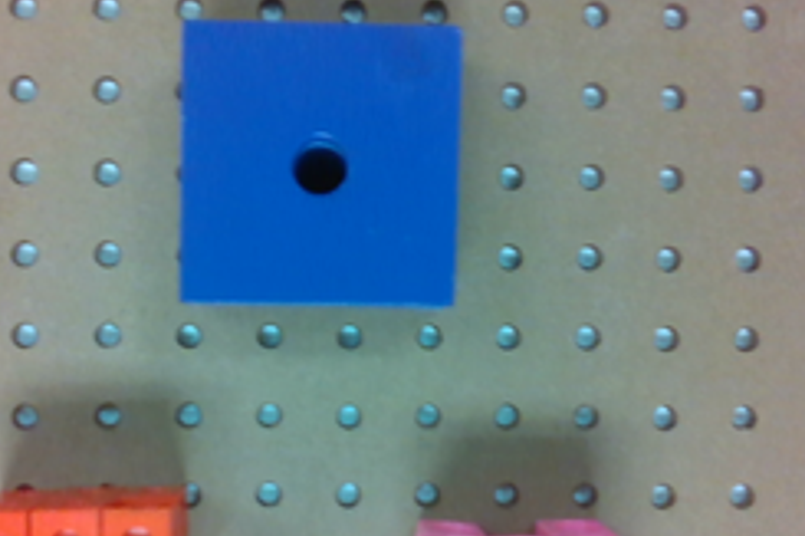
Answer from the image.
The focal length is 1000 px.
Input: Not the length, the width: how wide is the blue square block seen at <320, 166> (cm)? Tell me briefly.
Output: Something like 7.8 centimetres.
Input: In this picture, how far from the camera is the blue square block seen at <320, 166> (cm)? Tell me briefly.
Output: Maybe 30.3 centimetres.
